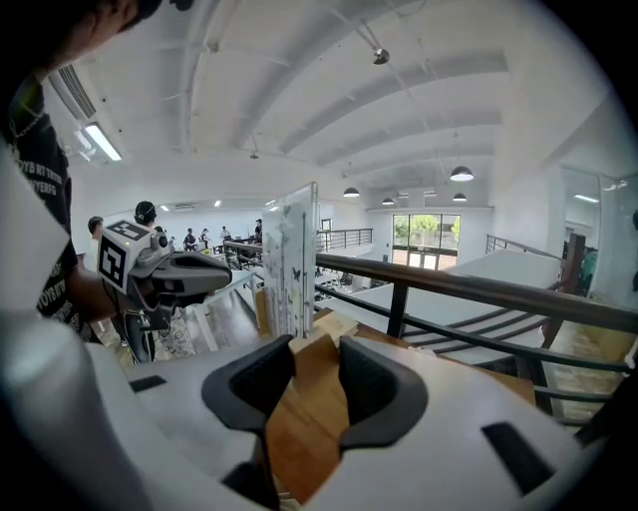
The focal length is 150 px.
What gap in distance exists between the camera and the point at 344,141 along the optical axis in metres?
3.63

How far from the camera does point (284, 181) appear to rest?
440.2 cm

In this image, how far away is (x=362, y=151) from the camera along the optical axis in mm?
3799

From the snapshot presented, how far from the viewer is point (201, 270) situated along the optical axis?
0.17 m

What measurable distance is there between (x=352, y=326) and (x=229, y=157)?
494.4 cm

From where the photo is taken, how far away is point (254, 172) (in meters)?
3.86

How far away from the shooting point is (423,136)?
2780 mm

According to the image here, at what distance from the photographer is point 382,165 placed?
451.7 cm

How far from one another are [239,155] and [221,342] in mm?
4560

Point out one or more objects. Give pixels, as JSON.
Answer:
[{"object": "card stand", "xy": [291, 261]}, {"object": "big windows", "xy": [424, 232]}, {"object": "long strip light", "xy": [100, 142]}]

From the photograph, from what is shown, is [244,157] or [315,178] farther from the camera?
[315,178]

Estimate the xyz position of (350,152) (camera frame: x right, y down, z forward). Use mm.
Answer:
(943, -3255, 3949)

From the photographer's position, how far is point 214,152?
3022 mm

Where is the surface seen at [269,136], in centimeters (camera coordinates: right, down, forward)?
(-127.9, -318.7, 314.6)

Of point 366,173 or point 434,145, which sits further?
point 366,173

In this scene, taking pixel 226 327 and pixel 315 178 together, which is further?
pixel 315 178

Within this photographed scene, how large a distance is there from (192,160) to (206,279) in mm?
4951

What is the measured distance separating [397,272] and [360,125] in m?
4.17
